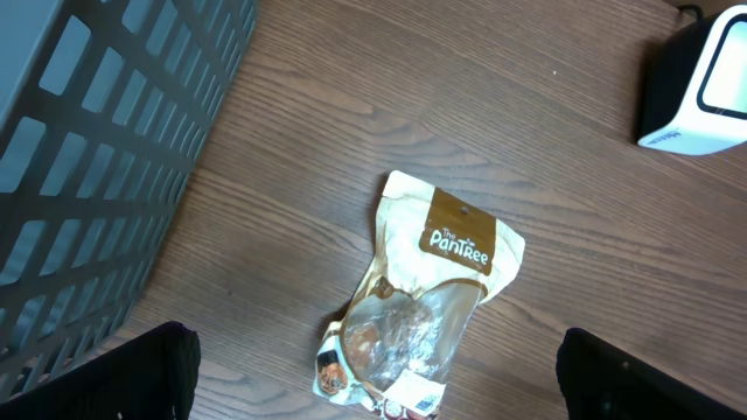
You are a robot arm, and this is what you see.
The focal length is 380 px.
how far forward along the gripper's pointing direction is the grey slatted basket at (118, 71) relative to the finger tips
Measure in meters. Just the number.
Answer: 0.101
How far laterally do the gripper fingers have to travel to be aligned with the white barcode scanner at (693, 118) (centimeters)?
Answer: 30.2 to the right
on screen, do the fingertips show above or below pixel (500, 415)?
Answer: above
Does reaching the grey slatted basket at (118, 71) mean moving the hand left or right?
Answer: left
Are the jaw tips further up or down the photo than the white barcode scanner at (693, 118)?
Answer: down
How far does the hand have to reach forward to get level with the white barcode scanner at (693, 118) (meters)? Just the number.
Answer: 0.288
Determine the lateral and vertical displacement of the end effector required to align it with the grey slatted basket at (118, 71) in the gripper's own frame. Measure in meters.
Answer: 0.110 to the left, then 0.055 up
